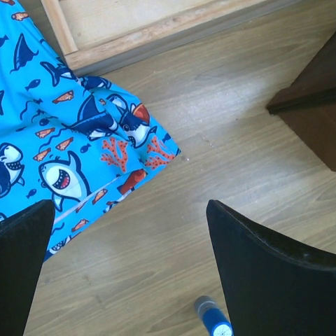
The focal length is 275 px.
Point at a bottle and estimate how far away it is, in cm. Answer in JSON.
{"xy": [213, 320], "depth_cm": 31.3}
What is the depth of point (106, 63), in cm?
30.3
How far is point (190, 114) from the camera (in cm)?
35.2
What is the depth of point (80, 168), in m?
0.33
